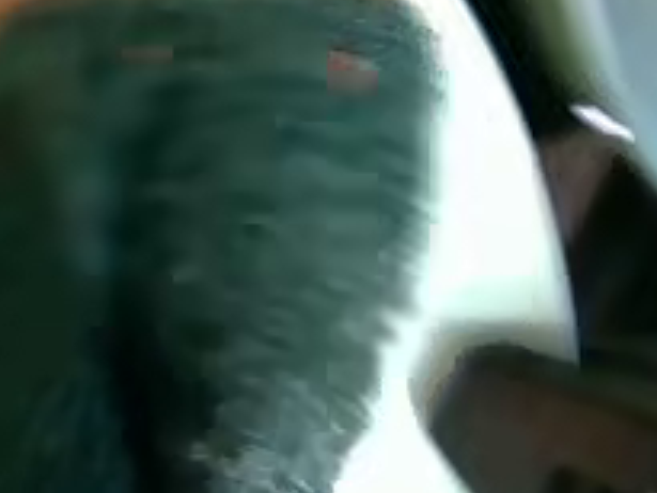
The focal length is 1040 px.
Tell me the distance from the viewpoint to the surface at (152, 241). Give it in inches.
3.3 inches
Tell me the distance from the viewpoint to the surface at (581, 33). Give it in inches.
4.8 inches
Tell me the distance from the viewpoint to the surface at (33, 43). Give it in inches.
3.2 inches
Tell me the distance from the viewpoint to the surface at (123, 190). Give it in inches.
3.3 inches
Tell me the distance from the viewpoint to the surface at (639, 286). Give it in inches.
6.9 inches
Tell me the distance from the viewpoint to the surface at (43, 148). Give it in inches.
3.2 inches
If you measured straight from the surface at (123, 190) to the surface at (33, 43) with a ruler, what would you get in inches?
0.6 inches
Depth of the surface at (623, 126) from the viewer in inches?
5.3 inches
